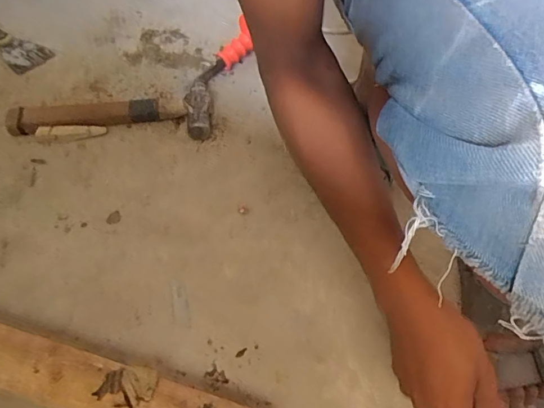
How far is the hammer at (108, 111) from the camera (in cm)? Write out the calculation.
Edge pixels: (7, 112), (212, 112)
Physical span parallel to the image plane ≈ 31.8 cm
Span in pixels = 212 - 7 = 205 px
Focal length ≈ 420 px
Depth = focal length × physical span / span in pixels = 420 × 31.8 / 205 = 65.2 cm
